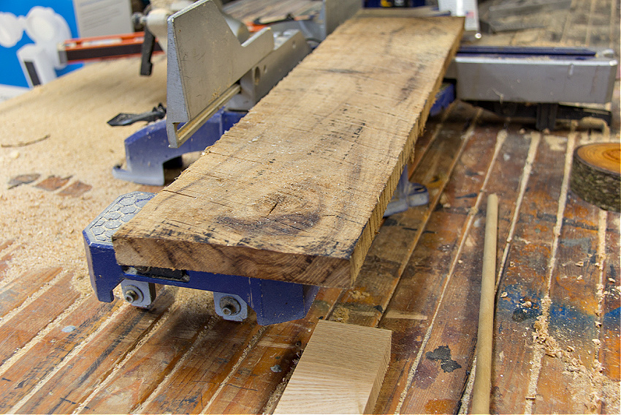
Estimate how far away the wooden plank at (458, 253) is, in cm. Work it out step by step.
Edges: (501, 130), (394, 413)
True span ≈ 32.2 cm
Span in the image = √((501 - 394)² + (413 - 130)²) = 303 px
Focal length ≈ 970 px
Depth = focal length × true span / span in the image = 970 × 32.2 / 303 = 103.1 cm
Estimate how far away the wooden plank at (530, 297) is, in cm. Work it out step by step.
Edges: (562, 137), (523, 412)
True span ≈ 29.0 cm
Span in the image = √((562 - 523)² + (412 - 137)²) = 278 px
Depth = focal length × true span / span in the image = 970 × 29.0 / 278 = 101.2 cm
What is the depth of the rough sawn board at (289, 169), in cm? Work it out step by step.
Edges: (188, 270), (462, 17)
True span ≈ 33.7 cm
Span in the image = √((462 - 188)² + (270 - 17)²) = 373 px
Depth = focal length × true span / span in the image = 970 × 33.7 / 373 = 87.6 cm
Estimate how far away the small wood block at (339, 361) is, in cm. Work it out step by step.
Edges: (273, 412), (391, 331)
True span ≈ 12.7 cm
Span in the image = √((391 - 273)² + (412 - 331)²) = 143 px
Depth = focal length × true span / span in the image = 970 × 12.7 / 143 = 86.1 cm
